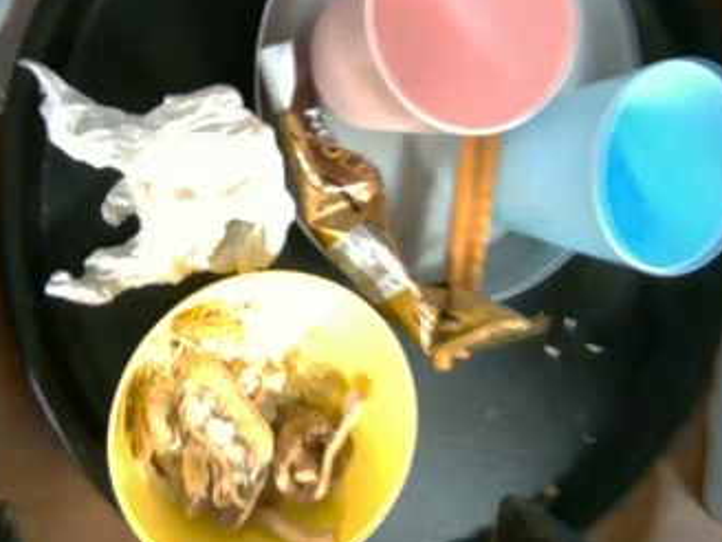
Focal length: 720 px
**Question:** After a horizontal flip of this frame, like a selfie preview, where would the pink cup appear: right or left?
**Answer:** Left

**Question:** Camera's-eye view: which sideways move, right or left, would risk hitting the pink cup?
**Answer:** Right

